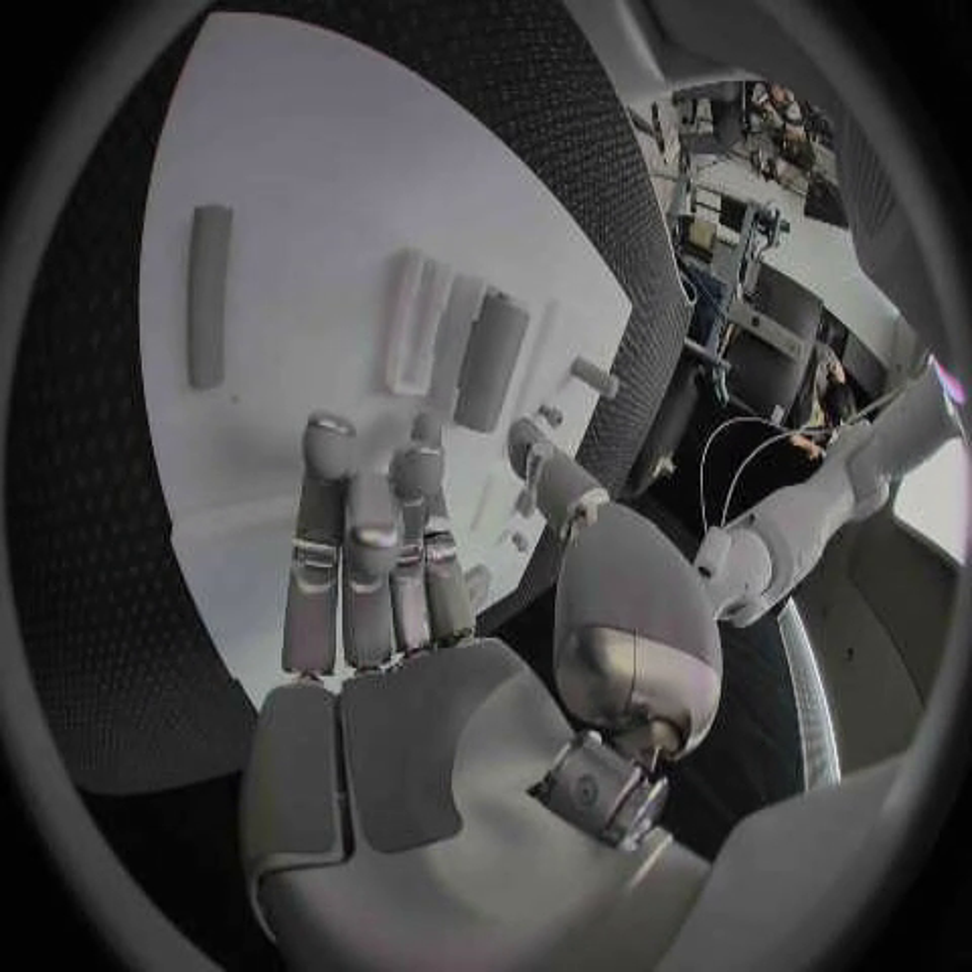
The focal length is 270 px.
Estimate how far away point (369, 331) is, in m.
0.112
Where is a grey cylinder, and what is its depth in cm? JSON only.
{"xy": [491, 353], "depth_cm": 13.1}
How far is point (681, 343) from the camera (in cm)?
50.7
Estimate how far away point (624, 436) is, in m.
0.487
